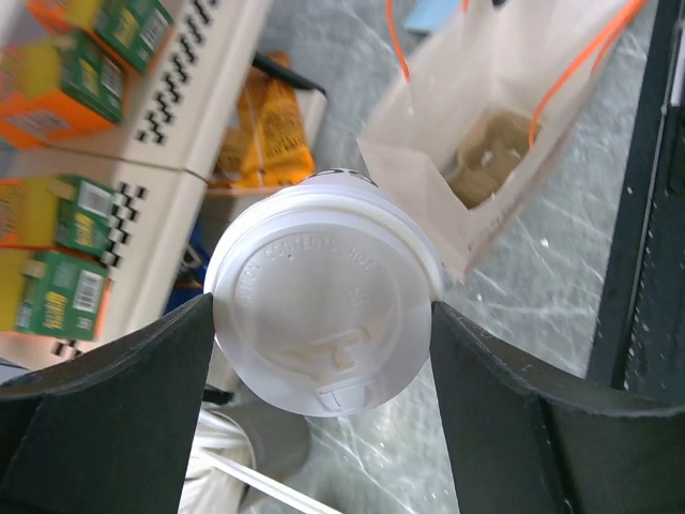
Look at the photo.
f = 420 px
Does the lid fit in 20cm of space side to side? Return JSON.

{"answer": true}

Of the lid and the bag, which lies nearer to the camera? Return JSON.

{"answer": "lid"}

